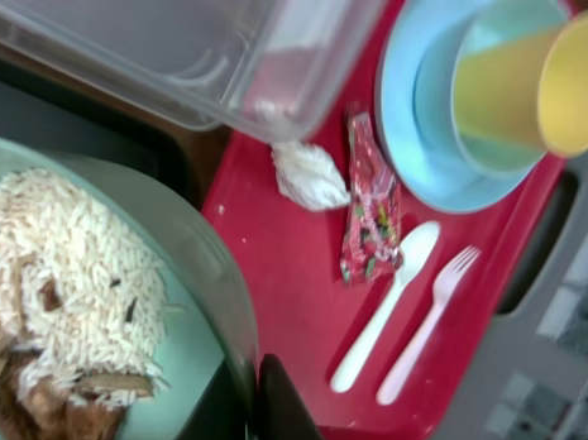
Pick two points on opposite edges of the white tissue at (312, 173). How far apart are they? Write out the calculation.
Actual span: about 3.9 cm
Edges: (277, 181), (337, 169)
Span in pixels = sqrt((337 - 277)^2 + (181 - 169)^2) = 61 px
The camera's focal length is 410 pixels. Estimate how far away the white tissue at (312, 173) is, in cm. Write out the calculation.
Distance from the camera = focal length * actual span / span in pixels = 410 * 3.9 / 61 = 26.2 cm
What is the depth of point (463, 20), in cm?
28.4
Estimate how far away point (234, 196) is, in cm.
26.9
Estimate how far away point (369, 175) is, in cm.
29.6
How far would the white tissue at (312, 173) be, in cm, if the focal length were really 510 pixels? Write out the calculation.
Distance from the camera = focal length * actual span / span in pixels = 510 * 3.9 / 61 = 32.6 cm
